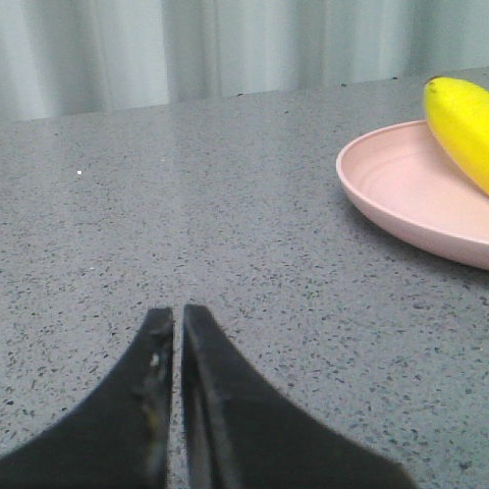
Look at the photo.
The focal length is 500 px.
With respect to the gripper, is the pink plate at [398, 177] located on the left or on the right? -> Right
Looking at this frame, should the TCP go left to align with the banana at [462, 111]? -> No
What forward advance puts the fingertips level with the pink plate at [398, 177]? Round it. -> 9 in
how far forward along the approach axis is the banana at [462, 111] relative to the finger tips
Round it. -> 8 in
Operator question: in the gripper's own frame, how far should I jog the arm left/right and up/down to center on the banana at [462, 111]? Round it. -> 7 in right and 1 in up
